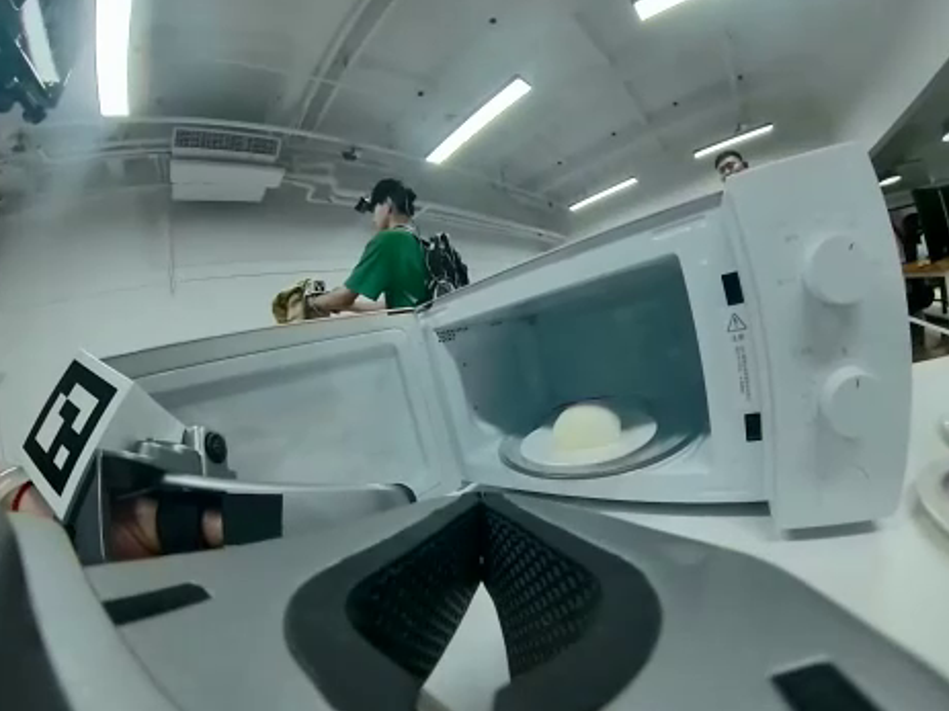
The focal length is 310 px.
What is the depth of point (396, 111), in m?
2.824
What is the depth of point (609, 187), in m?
4.944
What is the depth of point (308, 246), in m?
2.951
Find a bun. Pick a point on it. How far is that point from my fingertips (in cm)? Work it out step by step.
Where the fingertips would meet: pixel (461, 490), depth ≈ 10.7 cm
Bun: pixel (587, 427), depth ≈ 31.3 cm
Forward = object depth - fingertip depth = 31.3 - 10.7 = 20.6 cm
Right of the fingertips ≈ 12.0 cm
Down from the fingertips ≈ 3.4 cm
Straight-line distance = √(forward² + right² + down²) = √(20.6² + 12.0² + 3.4²) = 24.1 cm
